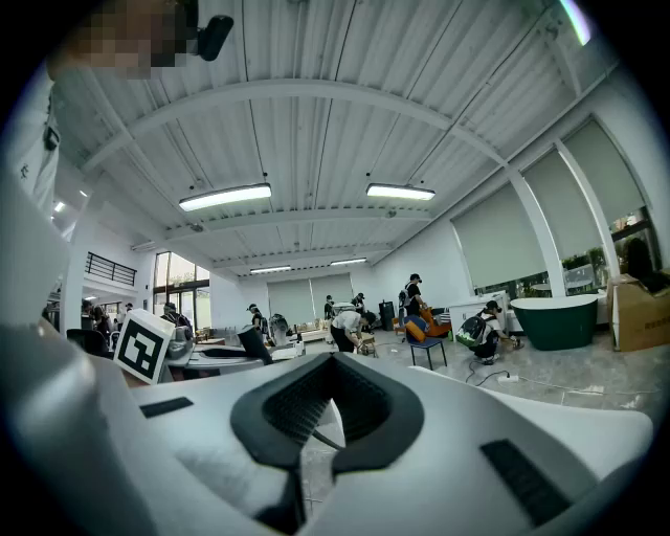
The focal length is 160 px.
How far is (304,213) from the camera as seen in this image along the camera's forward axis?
8.194 ft

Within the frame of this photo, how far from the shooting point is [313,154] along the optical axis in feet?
5.075

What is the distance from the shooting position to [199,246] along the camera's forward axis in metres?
2.781

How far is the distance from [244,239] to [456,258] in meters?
4.447

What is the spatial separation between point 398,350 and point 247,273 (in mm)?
4641

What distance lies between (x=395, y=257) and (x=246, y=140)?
4729 millimetres

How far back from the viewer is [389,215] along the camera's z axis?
2.500 meters

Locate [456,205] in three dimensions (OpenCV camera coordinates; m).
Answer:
(2.446, -1.351, 2.640)

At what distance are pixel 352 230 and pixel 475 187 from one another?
267.3 cm

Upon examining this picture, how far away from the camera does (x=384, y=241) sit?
4516mm

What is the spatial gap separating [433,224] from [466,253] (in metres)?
1.045

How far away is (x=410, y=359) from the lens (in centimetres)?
237.1

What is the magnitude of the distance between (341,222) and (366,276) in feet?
7.931

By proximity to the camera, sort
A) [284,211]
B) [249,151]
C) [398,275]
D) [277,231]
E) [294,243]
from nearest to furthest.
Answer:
[249,151], [284,211], [277,231], [294,243], [398,275]

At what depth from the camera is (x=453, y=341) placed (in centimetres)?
247.5

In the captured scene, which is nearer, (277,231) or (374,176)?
(374,176)

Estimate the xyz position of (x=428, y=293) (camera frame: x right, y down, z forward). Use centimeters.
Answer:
(233.9, 55.4, 369.5)

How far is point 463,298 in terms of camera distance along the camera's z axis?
2.747 m

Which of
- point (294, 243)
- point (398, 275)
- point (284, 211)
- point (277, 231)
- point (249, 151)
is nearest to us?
point (249, 151)

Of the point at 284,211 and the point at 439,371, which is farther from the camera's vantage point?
the point at 284,211

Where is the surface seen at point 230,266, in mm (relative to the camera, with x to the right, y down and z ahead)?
(-2824, -147, 3772)

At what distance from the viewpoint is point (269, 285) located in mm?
4565

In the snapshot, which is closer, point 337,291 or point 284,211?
point 284,211
